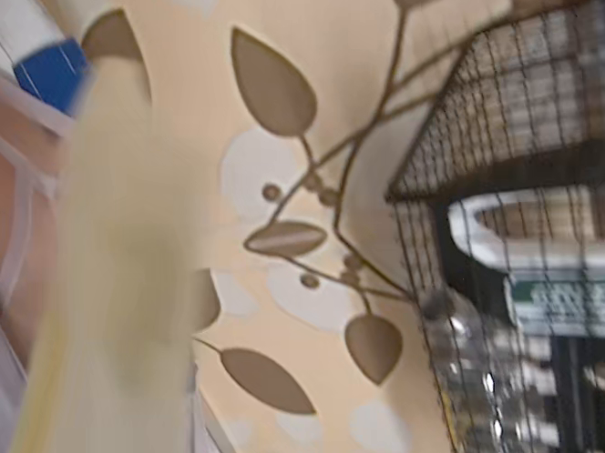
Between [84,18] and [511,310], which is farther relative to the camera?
[84,18]

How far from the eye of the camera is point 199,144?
509 mm

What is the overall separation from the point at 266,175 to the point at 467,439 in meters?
0.235

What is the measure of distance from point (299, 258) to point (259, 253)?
3.6 centimetres

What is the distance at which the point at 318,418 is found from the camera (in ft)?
2.169

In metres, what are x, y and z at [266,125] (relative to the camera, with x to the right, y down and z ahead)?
(-0.031, -0.068, 0.485)

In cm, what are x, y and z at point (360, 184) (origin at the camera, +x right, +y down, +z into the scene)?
(3.6, -2.6, 49.2)

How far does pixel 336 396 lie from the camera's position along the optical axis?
2.075 feet

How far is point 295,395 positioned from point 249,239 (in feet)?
0.619

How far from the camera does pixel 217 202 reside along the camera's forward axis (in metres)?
0.539

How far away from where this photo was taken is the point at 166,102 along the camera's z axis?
1.628 feet

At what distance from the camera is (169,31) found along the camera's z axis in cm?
46.3

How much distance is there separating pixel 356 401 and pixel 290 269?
0.513ft

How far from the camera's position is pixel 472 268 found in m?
0.334

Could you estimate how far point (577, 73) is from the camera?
39.1 centimetres

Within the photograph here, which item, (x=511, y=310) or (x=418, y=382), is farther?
(x=418, y=382)

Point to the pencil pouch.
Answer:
(93, 403)

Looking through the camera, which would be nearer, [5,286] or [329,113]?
[5,286]
